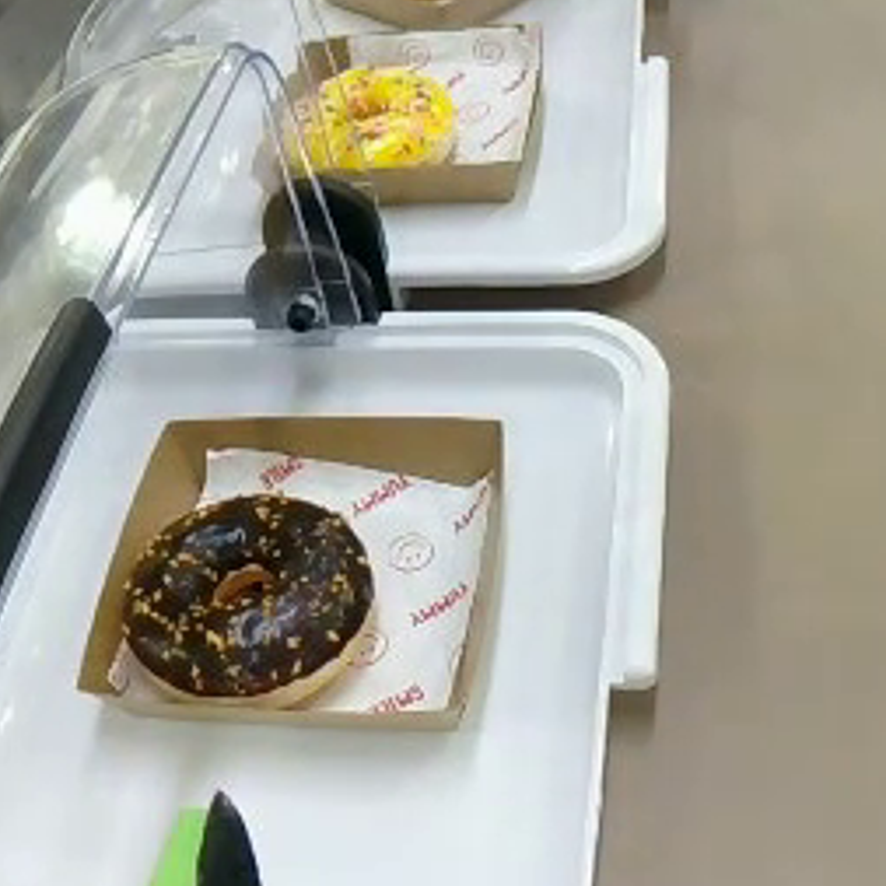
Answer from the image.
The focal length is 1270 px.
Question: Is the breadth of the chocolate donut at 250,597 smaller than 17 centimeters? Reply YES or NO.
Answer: YES

